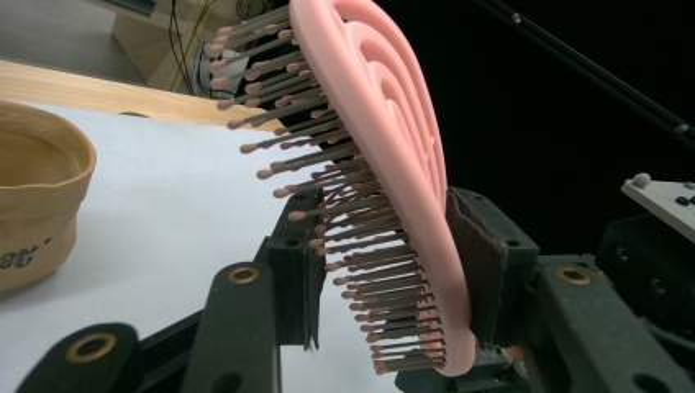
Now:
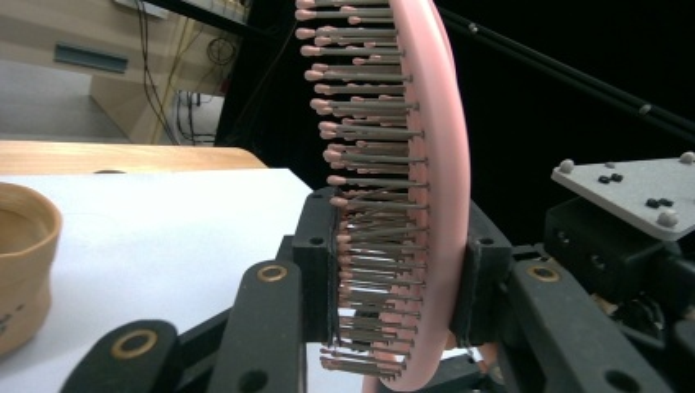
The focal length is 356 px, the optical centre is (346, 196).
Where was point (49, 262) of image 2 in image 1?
[80, 200]
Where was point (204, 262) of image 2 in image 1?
[223, 221]
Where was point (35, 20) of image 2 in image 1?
out of view
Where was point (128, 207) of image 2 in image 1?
[152, 153]
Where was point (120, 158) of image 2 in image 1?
[145, 101]
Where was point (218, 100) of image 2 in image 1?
[241, 58]
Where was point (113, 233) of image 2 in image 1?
[137, 178]
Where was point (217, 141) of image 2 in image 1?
[235, 100]
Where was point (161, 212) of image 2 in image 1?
[184, 163]
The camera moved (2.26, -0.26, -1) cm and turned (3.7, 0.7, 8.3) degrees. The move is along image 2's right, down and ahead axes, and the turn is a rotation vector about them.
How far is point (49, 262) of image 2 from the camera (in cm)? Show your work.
In image 1: (80, 200)
Lens distortion: small
Corrected for the turn = (80, 200) rotated by (-3.7, -0.7, -8.3) degrees = (77, 262)
Parallax in x = 77 - 49 = 28 px
Pixels from centre = 77 - 346 = -269 px
Depth = (focal length · move right - pixels from centre · move ahead) / parallax = (356 · 2.26 - (-269) · (-1)) / 28 = (804.56 - 269) / 28 = 535.56 / 28 = 19.1 cm
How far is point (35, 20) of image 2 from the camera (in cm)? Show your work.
In image 1: out of view, so can't triangulate
Depth by eye ≈ 105.1 cm
